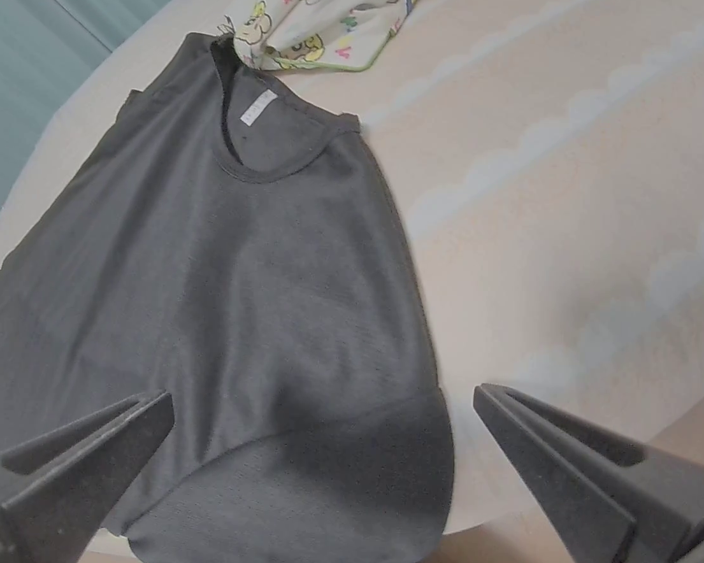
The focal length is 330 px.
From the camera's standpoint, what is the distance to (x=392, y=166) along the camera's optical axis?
0.154m

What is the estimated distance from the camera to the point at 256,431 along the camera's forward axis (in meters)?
0.122

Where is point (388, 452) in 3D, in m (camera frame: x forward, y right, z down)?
(0.106, 0.013, 0.057)

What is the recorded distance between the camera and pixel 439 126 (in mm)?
151

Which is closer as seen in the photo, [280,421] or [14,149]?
[280,421]

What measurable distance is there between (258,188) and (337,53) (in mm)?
113

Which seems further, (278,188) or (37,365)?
(37,365)

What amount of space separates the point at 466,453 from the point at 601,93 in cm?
16.2

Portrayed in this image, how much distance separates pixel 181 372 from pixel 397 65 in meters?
0.217

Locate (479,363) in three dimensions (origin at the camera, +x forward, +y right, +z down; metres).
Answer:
(0.111, 0.044, 0.029)

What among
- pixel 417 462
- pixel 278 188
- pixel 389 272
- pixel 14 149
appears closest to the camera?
pixel 417 462

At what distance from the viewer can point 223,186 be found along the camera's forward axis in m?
0.194

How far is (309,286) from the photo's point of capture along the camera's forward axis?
14.1 centimetres

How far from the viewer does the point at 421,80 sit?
16.8cm

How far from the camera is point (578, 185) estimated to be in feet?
0.372

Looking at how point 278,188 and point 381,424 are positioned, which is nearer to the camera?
point 381,424

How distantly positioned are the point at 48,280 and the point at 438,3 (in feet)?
1.469

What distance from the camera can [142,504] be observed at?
12.9 centimetres

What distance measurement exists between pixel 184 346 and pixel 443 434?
12.4 cm

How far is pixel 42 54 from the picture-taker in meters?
0.908

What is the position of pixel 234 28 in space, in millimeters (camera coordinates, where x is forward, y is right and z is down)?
(214, -96, -210)

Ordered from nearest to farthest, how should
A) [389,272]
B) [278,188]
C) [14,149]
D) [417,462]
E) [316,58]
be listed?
1. [417,462]
2. [389,272]
3. [278,188]
4. [316,58]
5. [14,149]

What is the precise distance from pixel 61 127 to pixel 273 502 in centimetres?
111.3
